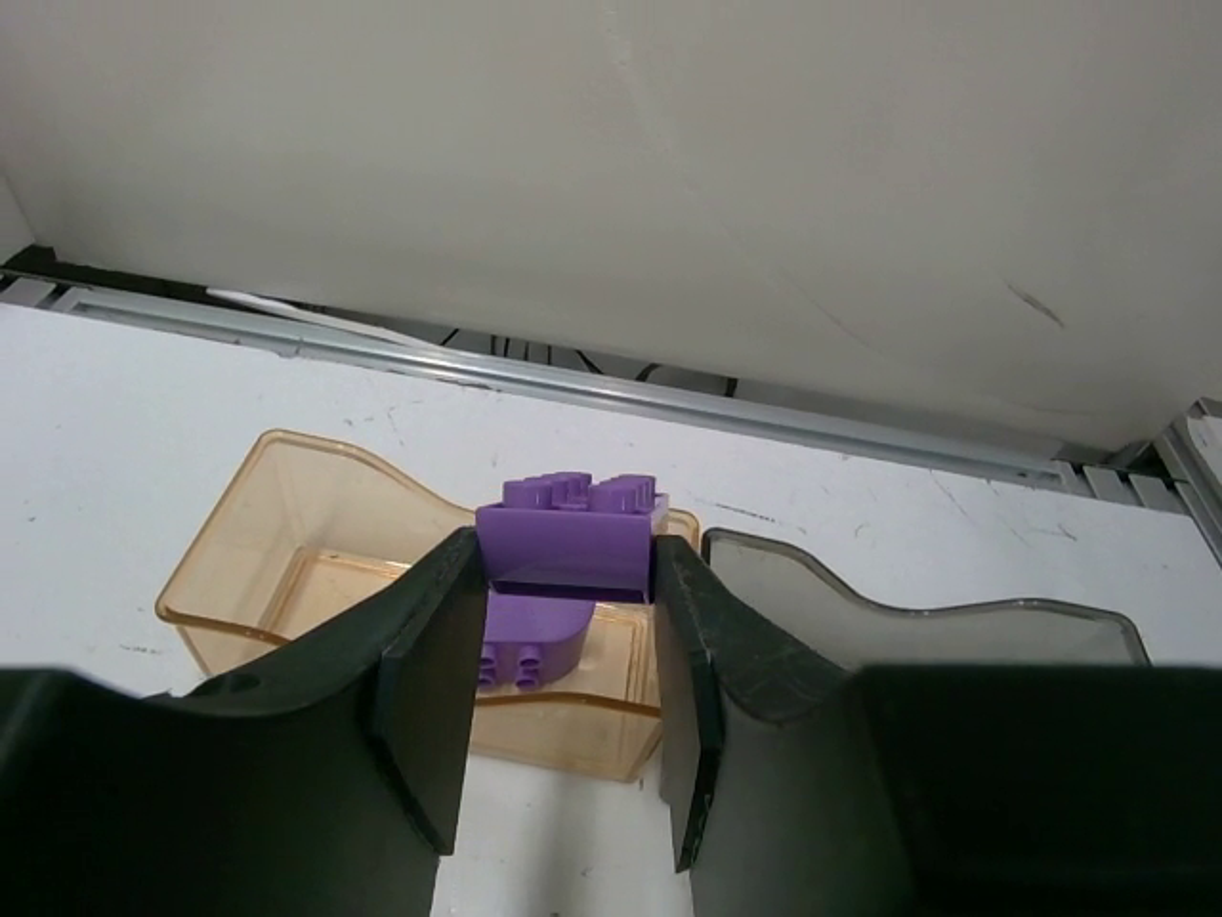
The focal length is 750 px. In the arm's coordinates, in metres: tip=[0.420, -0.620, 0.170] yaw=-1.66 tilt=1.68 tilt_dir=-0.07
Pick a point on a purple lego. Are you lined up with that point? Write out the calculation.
Purple lego: at (568, 535)
Spot straight below the gripper: (569, 550)
Gap right in the picture ≈ -0.001 m
Gap up in the picture ≈ -0.007 m
Picture right, in the arm's axes = (cos(yaw), sin(yaw)) = (cos(-1.66), sin(-1.66)) = (-0.089, -0.996)
Picture up, in the arm's axes = (-sin(yaw), cos(yaw)) = (0.996, -0.089)
Move = gap right × picture right + gap up × picture up = -0.001 × (-0.089, -0.996) + (-0.007) × (0.996, -0.089) = (-0.007, 0.002) m
Goal = tip + move = (0.420, -0.620) + (-0.007, 0.002) = (0.413, -0.618) m
Distance to move = √((-0.007)² + 0.002²) = 0.007 m
Lined up (within 0.02 m)? 0.007 < 0.02, so yes
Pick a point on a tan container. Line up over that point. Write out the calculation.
Tan container: at (249, 566)
Spot straight below the gripper: (569, 550)
Gap right in the picture ≈ -0.103 m
Gap up in the picture ≈ 0.067 m (as if seen from straight overhead; perspective puts the point's pixel below the landing spot)
Picture right, in the arm's axes = (cos(yaw), sin(yaw)) = (cos(-1.66), sin(-1.66)) = (-0.089, -0.996)
Picture up, in the arm's axes = (-sin(yaw), cos(yaw)) = (0.996, -0.089)
Move = gap right × picture right + gap up × picture up = -0.103 × (-0.089, -0.996) + 0.067 × (0.996, -0.089) = (0.076, 0.097) m
Goal = tip + move = (0.420, -0.620) + (0.076, 0.097) = (0.496, -0.523) m
Distance to move = √(0.076² + 0.097²) = 0.123 m
Lined up already (within 0.02 m)? 0.123 ≥ 0.02, so no
